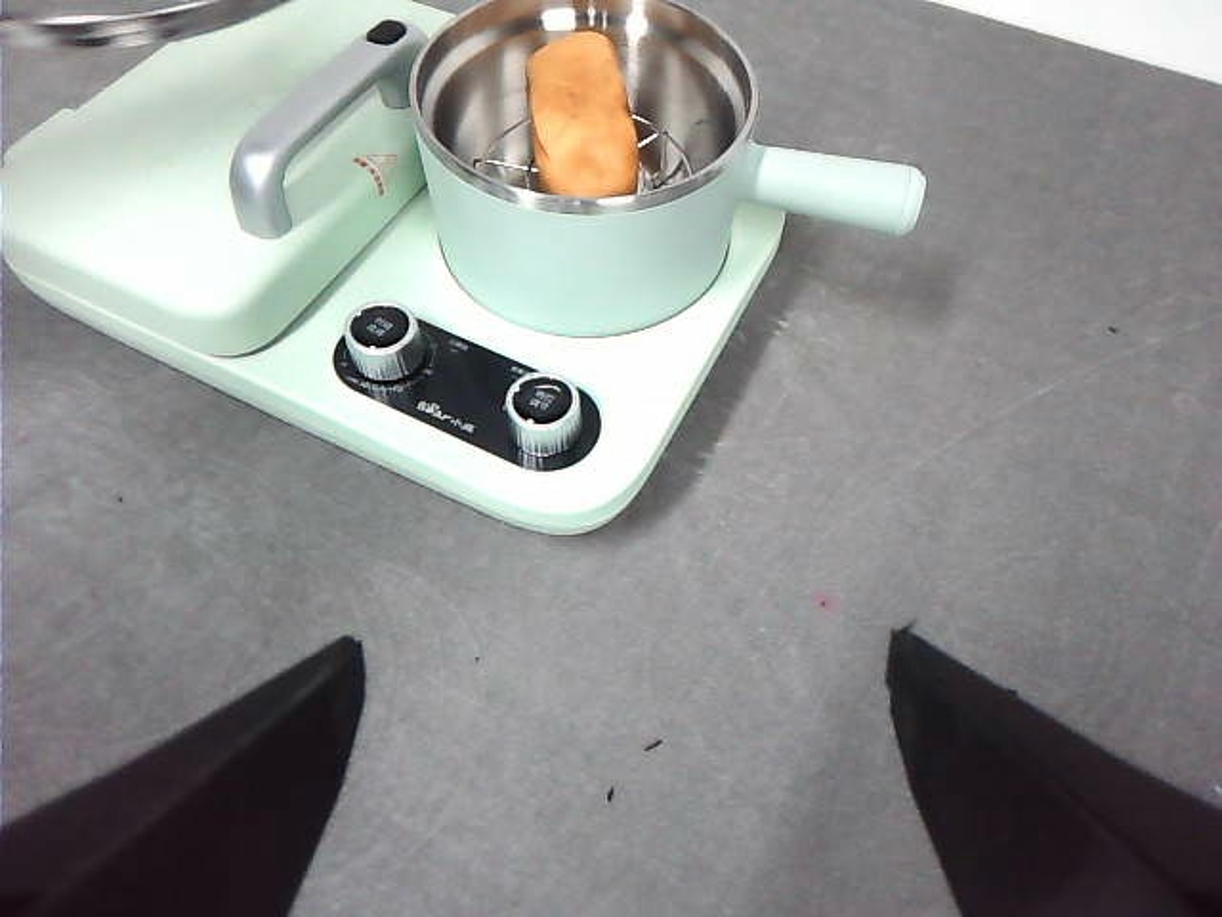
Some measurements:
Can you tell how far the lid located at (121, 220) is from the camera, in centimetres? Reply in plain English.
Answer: It's about 41 cm away.
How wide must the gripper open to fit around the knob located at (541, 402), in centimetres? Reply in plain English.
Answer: Close to 3 cm.
